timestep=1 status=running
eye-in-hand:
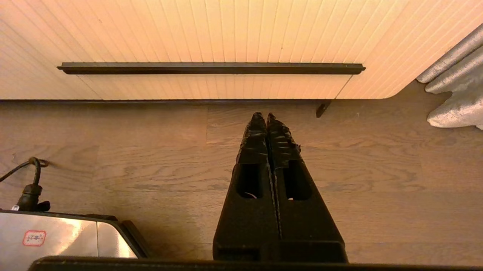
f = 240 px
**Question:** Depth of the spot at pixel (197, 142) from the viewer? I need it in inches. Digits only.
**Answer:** 28.4

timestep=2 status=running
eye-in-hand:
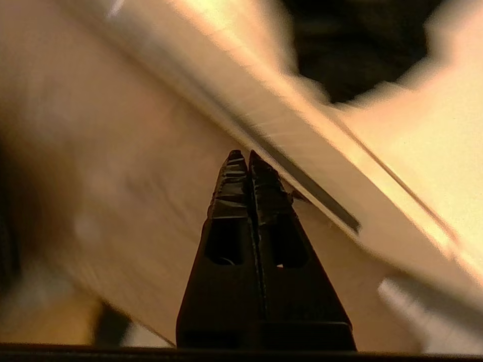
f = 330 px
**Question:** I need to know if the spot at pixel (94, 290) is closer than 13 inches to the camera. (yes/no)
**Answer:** No.

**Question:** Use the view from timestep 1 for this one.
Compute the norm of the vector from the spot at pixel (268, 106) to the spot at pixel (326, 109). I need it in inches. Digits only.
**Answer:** 7.1

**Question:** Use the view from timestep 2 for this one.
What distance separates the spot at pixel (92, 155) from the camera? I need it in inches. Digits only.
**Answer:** 26.7

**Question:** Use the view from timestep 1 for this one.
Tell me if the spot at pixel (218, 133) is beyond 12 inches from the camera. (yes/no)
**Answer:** Yes.

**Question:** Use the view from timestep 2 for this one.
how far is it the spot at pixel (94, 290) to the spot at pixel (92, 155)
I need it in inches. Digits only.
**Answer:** 11.7

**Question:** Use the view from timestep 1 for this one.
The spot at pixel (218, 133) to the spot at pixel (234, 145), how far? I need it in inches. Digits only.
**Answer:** 2.5

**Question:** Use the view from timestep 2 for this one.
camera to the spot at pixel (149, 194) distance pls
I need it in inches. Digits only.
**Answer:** 27.9

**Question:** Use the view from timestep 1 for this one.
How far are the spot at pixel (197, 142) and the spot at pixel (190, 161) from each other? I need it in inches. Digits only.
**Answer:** 2.5

